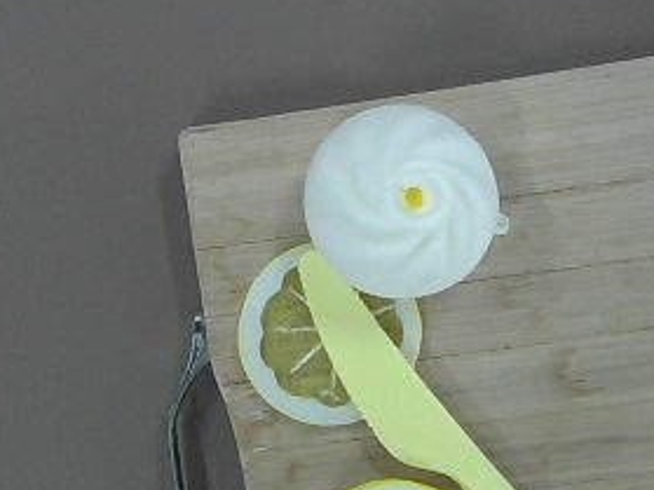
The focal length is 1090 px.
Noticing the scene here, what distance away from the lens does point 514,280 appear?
1.176 ft

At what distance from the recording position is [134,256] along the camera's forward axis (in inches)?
14.48

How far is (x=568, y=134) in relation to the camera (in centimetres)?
35.8

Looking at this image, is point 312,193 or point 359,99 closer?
point 312,193

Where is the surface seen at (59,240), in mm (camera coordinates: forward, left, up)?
(367, 91, 1)

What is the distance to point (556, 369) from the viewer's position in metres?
0.36

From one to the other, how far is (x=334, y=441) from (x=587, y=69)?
145 millimetres

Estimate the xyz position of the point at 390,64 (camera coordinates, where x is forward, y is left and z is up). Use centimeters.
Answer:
(36.9, -2.1, 6.1)

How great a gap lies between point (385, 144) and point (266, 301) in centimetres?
6.7

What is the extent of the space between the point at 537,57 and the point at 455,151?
6.5cm

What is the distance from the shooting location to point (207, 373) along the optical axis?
0.37m

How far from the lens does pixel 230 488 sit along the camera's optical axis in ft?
1.22

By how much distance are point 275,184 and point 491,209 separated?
7.0 centimetres

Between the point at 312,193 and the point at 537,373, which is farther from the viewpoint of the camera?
the point at 537,373

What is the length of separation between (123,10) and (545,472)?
0.672ft

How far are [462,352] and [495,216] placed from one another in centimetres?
4.9

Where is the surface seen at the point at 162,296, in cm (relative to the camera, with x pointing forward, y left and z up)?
(36.8, 5.5, -1.7)

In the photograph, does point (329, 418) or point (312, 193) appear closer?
point (312, 193)

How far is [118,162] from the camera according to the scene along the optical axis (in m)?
0.37

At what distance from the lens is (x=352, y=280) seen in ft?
1.09

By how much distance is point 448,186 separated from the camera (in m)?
0.32
